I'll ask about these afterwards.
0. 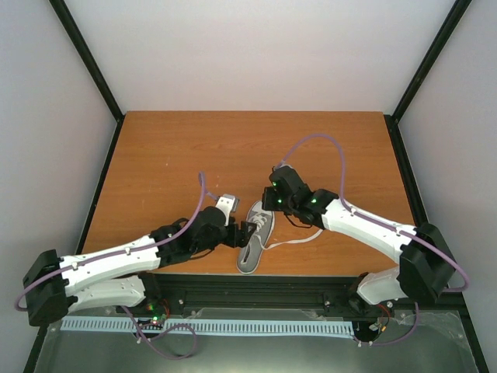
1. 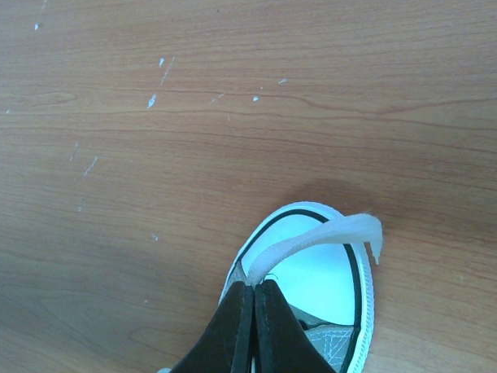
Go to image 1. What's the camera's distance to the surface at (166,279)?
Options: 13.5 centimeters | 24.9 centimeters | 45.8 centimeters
24.9 centimeters
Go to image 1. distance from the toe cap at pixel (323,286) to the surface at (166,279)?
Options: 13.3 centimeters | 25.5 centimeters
13.3 centimeters
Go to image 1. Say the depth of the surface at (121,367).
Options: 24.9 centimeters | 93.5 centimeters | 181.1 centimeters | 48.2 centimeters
24.9 centimeters
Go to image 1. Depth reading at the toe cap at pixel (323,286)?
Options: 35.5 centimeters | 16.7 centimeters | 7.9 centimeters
16.7 centimeters
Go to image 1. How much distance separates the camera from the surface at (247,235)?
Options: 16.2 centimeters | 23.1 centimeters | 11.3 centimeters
23.1 centimeters
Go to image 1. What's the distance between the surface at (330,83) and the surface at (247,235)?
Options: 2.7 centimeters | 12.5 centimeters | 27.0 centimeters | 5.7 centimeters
12.5 centimeters
